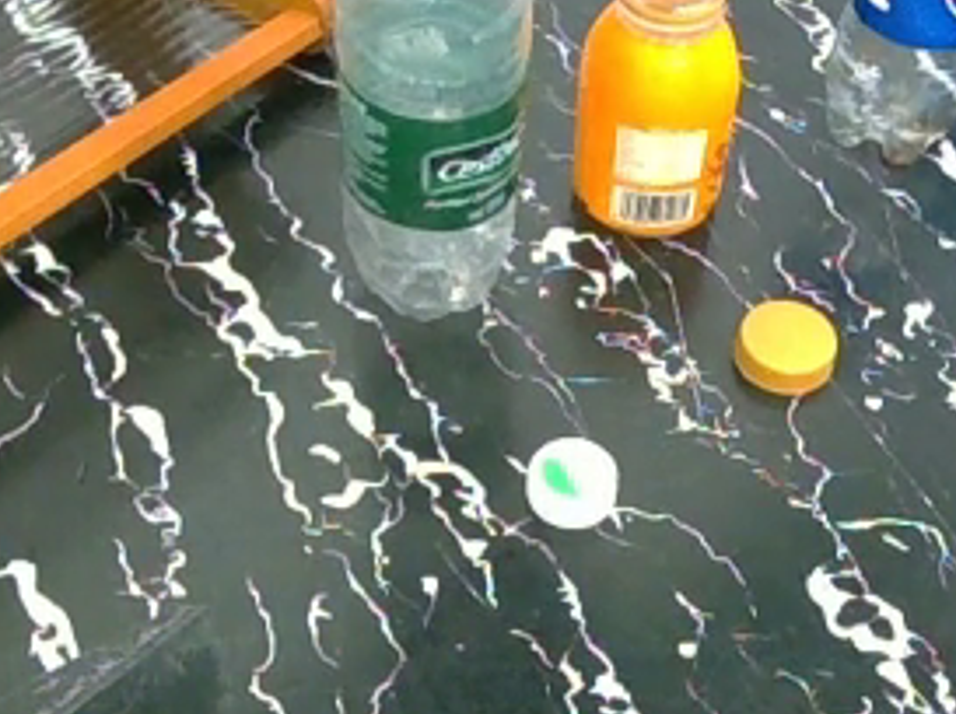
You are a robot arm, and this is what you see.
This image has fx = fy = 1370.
<question>The cap located at (789, 344) would linger in the frame longest under a pan in which direction, right or left?</question>
<answer>Right.</answer>
<question>In a horizontally flipped, selfie-style version of this photo, is the cap located at (789, 344) on the left or right?</question>
<answer>Left.</answer>
